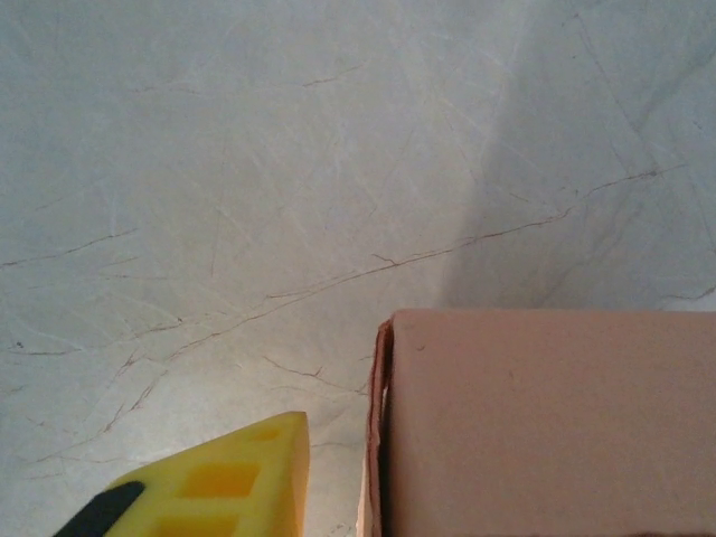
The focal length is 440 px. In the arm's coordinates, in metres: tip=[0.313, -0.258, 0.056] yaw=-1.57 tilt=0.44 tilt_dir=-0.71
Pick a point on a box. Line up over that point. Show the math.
Box: pixel (496, 458)
Going straight down, the gripper lands at: (317, 377)
Offset right in the picture ≈ 0.006 m
Offset up in the picture ≈ 0.017 m, ignoring height (the point only appears below the landing spot because of the viewpoint)
Picture right, in the arm's axes = (cos(yaw), sin(yaw)) = (cos(-1.57), sin(-1.57)) = (0.001, -1.000)
Picture up, in the arm's axes = (-sin(yaw), cos(yaw)) = (1.000, 0.001)
Move = offset right × picture right + offset up × picture up = 0.006 × (0.001, -1.000) + 0.017 × (1.000, 0.001) = (0.017, -0.006) m
Goal = tip + move = (0.313, -0.258) + (0.017, -0.006) = (0.330, -0.264) m
Length of the move = √(0.017² + (-0.006)²) = 0.018 m
Already lined up (within 0.02 m)? 0.018 < 0.02, so yes
